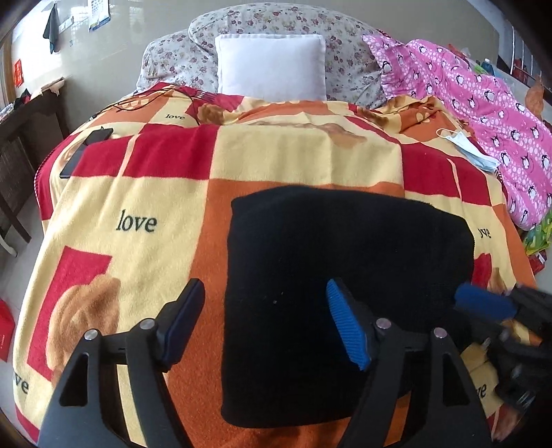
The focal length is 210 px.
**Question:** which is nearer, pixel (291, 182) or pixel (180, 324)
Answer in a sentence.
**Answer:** Checking pixel (291, 182) against pixel (180, 324), the one with less depth is pixel (180, 324).

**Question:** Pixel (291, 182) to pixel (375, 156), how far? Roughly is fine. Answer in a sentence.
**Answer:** A straight line from pixel (291, 182) to pixel (375, 156) would be 0.12 meters long.

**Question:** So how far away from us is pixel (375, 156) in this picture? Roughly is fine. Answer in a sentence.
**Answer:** In camera coordinates, pixel (375, 156) has a depth of 0.23 meters.

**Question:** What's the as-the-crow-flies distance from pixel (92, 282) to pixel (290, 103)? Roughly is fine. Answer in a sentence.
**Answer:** Between pixel (92, 282) and pixel (290, 103), the distance is 0.59 meters.

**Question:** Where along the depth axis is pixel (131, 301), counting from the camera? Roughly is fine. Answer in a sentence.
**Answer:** The camera sees pixel (131, 301) at a depth of 0.15 meters.

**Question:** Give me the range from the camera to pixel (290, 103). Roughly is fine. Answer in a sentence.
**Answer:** The scene depth at pixel (290, 103) is 0.52 meters.

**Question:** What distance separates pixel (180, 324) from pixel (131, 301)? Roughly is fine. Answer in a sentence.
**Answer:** The distance of pixel (180, 324) from pixel (131, 301) is about 0.11 meters.

